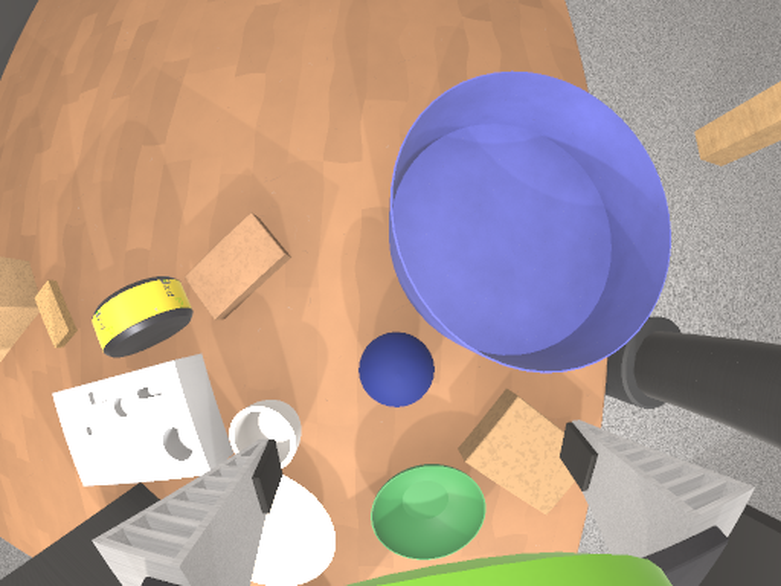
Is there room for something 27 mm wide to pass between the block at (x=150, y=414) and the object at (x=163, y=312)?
Nope
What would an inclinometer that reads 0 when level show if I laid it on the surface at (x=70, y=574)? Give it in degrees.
90 deg
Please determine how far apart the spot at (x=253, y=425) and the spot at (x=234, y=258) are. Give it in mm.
140 mm
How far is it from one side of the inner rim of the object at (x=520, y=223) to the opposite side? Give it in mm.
207 mm
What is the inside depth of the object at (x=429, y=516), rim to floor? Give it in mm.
29 mm
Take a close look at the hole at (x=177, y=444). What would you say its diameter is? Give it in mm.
29 mm
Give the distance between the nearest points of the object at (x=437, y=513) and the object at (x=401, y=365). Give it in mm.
53 mm
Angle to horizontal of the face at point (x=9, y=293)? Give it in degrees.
90 deg
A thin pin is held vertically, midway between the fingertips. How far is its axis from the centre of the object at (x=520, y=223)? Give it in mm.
145 mm
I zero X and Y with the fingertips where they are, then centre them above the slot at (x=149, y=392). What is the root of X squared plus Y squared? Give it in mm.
201 mm
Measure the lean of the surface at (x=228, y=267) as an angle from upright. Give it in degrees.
90 deg
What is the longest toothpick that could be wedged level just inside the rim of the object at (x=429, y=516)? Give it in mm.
93 mm
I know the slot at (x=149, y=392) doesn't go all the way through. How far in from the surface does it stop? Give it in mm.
17 mm
